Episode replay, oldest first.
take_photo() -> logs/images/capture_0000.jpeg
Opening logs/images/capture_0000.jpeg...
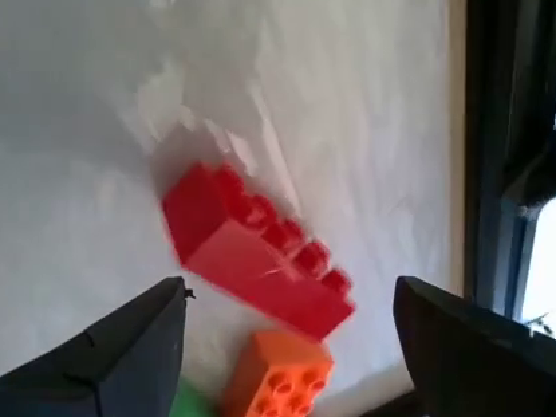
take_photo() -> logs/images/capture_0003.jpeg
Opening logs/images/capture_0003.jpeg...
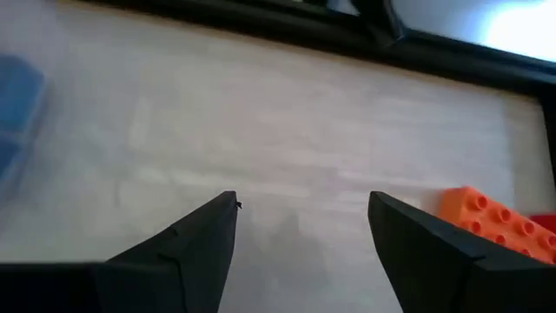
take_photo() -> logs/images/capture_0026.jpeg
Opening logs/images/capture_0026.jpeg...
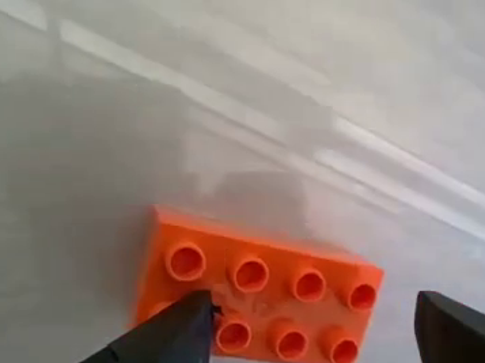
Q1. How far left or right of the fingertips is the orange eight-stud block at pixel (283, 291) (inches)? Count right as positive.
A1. -0.2

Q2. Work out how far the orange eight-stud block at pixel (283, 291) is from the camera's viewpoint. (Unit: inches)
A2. 4.3

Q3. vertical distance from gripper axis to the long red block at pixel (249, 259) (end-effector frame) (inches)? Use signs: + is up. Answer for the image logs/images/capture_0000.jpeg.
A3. 0.2

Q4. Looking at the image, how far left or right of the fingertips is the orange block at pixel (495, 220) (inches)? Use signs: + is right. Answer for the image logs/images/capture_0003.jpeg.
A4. 4.7

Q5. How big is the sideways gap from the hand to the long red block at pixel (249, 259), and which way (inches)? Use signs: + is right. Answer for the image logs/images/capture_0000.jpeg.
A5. -0.3

